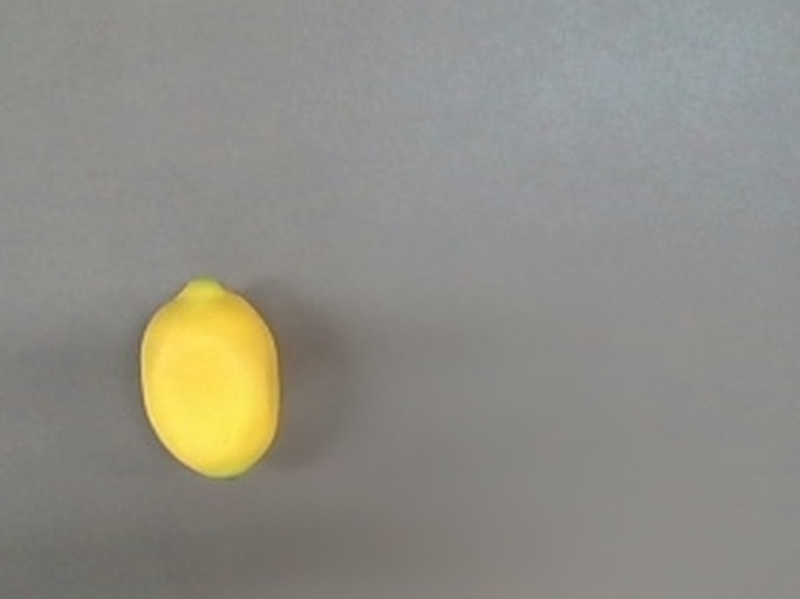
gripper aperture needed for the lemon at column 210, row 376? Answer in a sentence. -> It measures about 2.5 inches.
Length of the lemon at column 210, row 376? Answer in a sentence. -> I make the lemon at column 210, row 376 about 3.6 inches.
